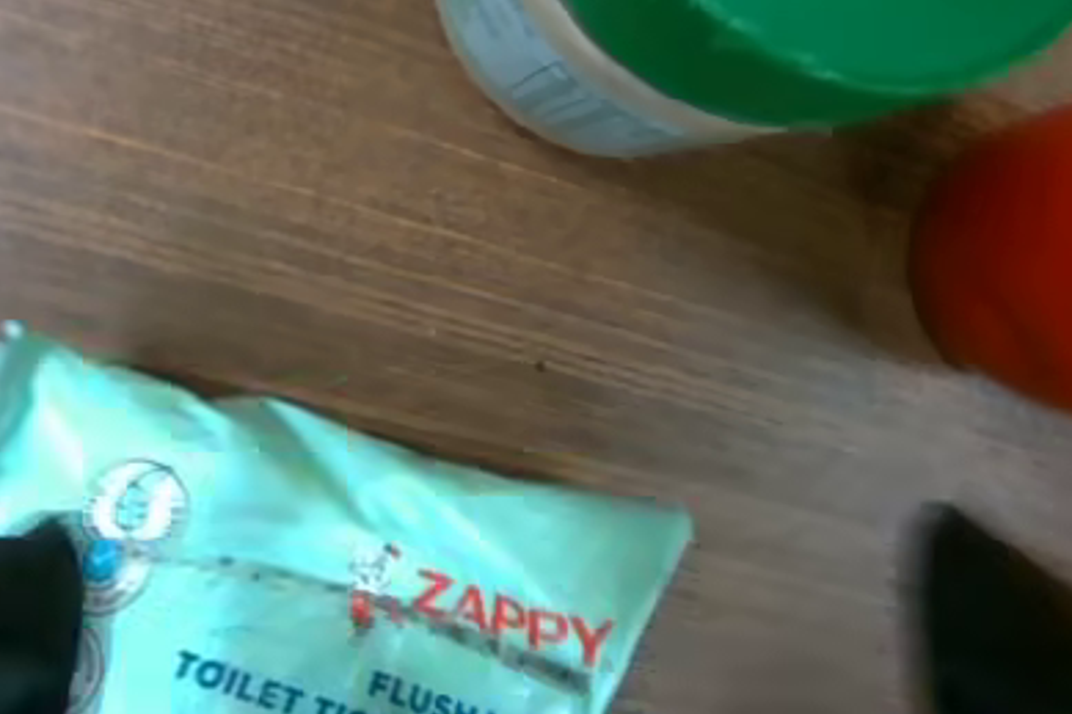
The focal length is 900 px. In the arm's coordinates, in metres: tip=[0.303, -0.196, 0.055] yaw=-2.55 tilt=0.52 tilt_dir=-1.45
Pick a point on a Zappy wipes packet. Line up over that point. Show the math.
Zappy wipes packet: at (362, 591)
Spot straight below the gripper: (439, 454)
Offset right in the picture ≈ -0.013 m
Offset up in the picture ≈ -0.019 m
Picture right, in the arm's axes = (cos(yaw), sin(yaw)) = (cos(-2.55), sin(-2.55)) = (-0.830, -0.558)
Picture up, in the arm's axes = (-sin(yaw), cos(yaw)) = (0.558, -0.830)
Move = offset right × picture right + offset up × picture up = -0.013 × (-0.830, -0.558) + (-0.019) × (0.558, -0.830) = (0.000, 0.023) m
Target = tip + move = (0.303, -0.196) + (0.000, 0.023) = (0.303, -0.173) m
Length of the move = √(0.000² + 0.023²) = 0.023 m
Lined up before moving (within 0.02 m)? 0.023 ≥ 0.02, so no
